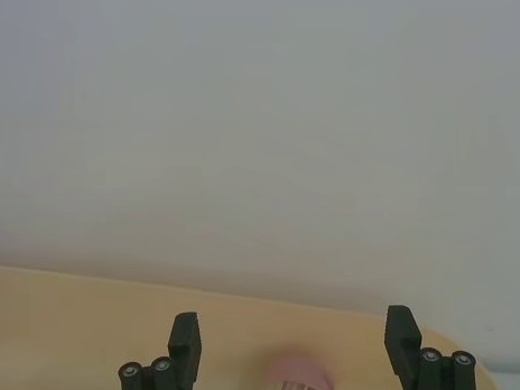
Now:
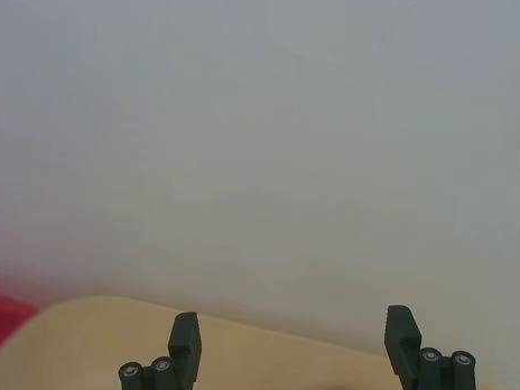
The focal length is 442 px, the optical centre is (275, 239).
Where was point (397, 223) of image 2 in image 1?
[317, 147]
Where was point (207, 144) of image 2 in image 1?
[68, 50]
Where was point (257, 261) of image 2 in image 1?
[153, 204]
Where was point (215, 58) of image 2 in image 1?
out of view
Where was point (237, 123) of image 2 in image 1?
[104, 19]
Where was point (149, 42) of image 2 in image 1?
out of view
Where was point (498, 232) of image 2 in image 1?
[430, 153]
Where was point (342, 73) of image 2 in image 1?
out of view
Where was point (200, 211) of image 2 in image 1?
[71, 144]
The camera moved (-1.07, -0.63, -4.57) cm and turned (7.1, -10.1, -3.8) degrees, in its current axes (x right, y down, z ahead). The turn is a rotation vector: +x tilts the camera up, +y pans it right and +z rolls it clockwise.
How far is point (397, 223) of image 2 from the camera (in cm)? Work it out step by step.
Match in image 1: (317, 147)
Lens distortion: small
With the camera's turn undone = (317, 147) rotated by (-7.1, 10.1, 3.8) degrees = (401, 207)
Parallax in y = 207 - 223 = -16 px
Pixels from centre = 207 - 239 = -32 px
Depth = (focal length * move down - pixels from centre * move ahead) / parallax = (442 * (-0.63) - (-32) * (-4.57)) / (-16) = (-278.46 - 146.24) / (-16) = -424.7 / (-16) = 26.5 cm
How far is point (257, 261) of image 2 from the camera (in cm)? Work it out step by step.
Match in image 1: (153, 204)
Lens distortion: small
With the camera's turn undone = (153, 204) rotated by (-7.1, 10.1, 3.8) degrees = (235, 254)
Parallax in x = 235 - 257 = -22 px
Pixels from centre = 235 - 275 = -40 px
Depth = (focal length * move right - pixels from centre * move ahead) / parallax = (442 * (-1.07) - (-40) * (-4.57)) / (-22) = (-472.94 - 182.8) / (-22) = -655.74 / (-22) = 29.8 cm
